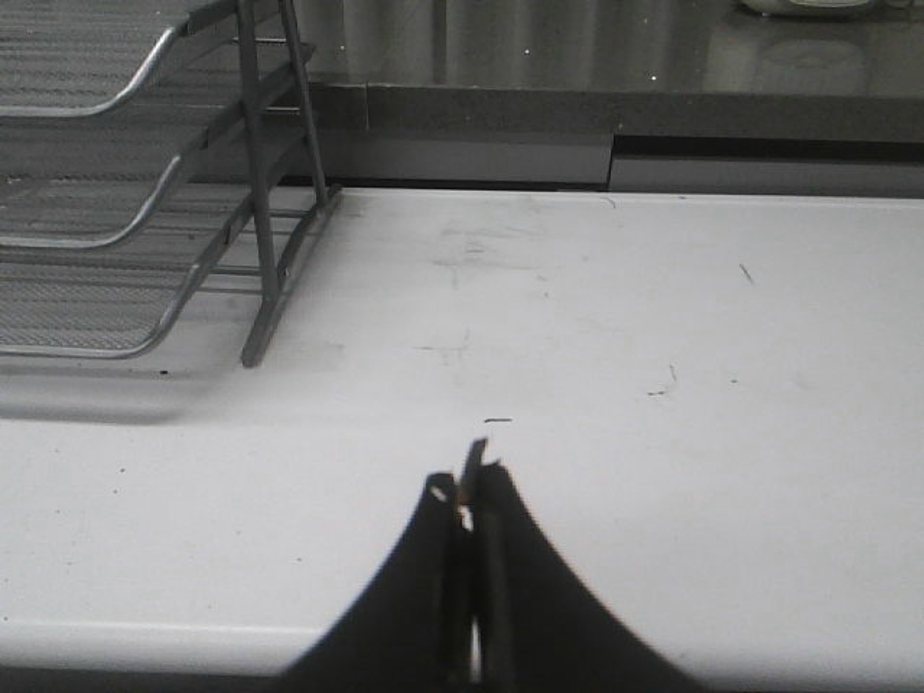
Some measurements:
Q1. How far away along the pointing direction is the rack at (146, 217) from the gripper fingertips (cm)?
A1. 24.4

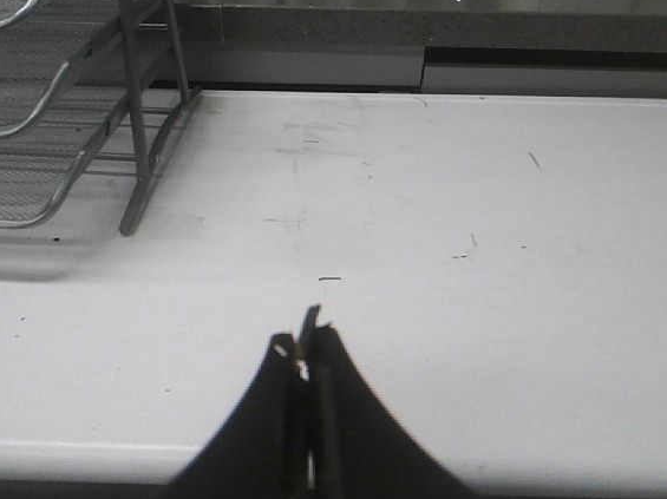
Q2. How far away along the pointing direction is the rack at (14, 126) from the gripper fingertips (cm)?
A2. 23.9

